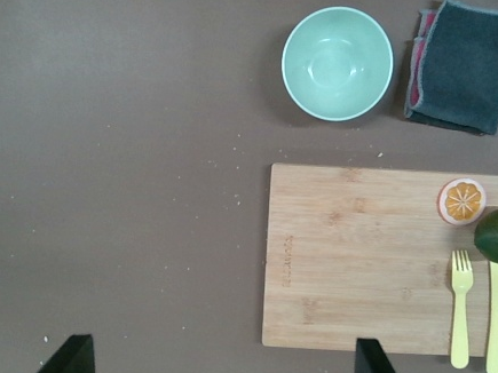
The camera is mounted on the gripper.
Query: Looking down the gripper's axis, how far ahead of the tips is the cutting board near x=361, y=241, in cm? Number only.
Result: 37.9
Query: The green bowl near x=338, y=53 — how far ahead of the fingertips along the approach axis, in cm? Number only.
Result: 36.3
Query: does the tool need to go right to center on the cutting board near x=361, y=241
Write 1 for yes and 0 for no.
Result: 1
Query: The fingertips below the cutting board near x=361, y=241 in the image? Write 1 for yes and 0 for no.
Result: 1
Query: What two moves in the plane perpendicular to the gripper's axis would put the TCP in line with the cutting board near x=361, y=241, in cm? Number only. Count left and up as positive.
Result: (-14.2, -5.2)
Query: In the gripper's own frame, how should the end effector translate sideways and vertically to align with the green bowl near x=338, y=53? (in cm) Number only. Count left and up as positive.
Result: (-10.6, 17.2)
